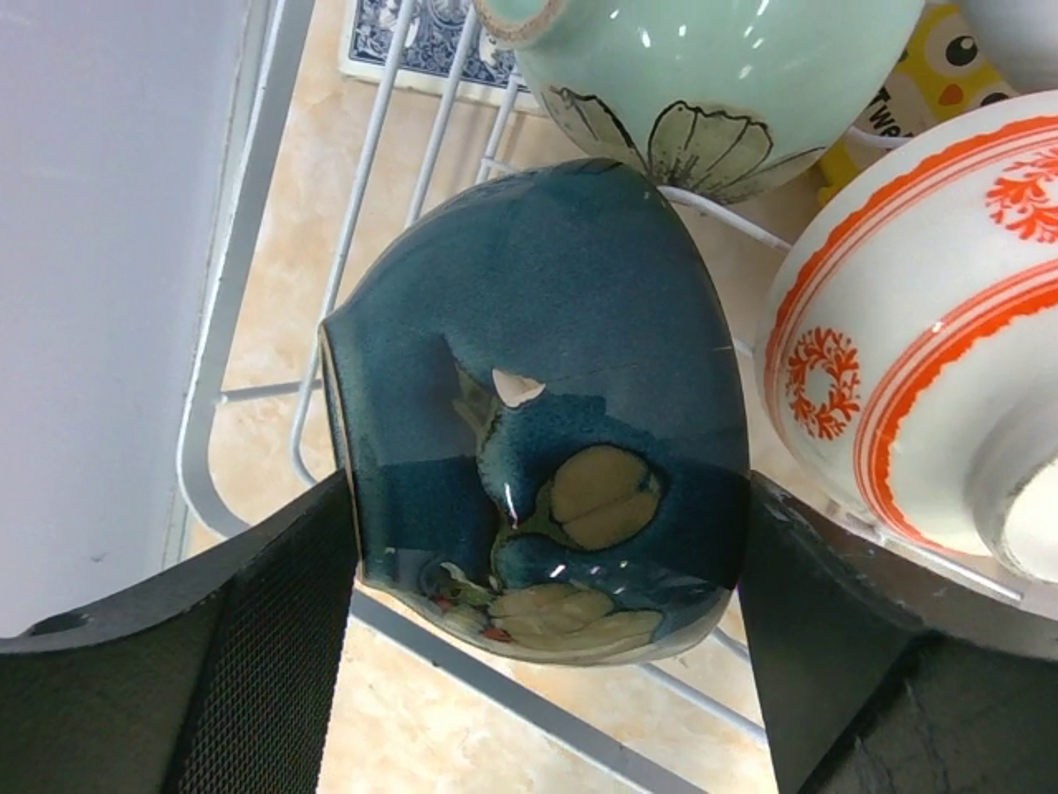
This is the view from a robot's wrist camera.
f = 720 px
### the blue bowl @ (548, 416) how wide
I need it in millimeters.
74 millimeters

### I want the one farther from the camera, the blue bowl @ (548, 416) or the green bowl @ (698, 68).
the green bowl

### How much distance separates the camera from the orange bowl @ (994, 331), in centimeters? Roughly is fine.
13 centimeters

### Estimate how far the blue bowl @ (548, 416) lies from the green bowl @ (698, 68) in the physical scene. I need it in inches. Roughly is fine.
3 inches

